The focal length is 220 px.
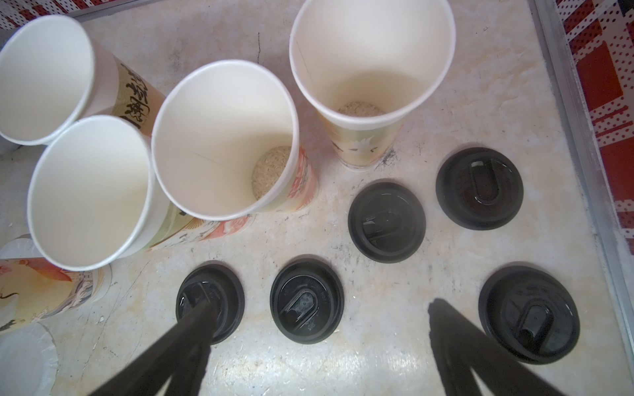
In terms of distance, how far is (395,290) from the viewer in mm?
262

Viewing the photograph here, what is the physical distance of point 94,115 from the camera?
0.155 metres

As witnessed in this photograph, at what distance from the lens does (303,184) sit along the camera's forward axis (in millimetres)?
177

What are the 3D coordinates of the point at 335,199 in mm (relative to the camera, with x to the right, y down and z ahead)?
(21, 5, 286)

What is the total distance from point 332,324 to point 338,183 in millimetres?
156

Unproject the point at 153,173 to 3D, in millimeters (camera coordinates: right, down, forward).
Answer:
(-98, -12, 131)

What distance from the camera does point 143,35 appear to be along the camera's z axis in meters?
0.365

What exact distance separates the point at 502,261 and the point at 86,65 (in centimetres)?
40.9

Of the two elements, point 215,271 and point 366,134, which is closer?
point 366,134

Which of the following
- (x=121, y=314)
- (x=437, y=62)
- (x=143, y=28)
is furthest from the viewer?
(x=143, y=28)

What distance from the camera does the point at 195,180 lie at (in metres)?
0.154

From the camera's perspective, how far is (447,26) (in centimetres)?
11.6

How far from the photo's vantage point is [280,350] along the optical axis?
0.271m

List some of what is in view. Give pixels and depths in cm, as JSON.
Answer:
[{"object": "black lids", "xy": [387, 221], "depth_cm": 25.5}]

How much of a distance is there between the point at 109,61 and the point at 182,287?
0.754 feet

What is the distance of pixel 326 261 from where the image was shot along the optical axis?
0.909ft

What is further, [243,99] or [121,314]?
[121,314]

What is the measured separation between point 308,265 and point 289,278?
0.088 feet
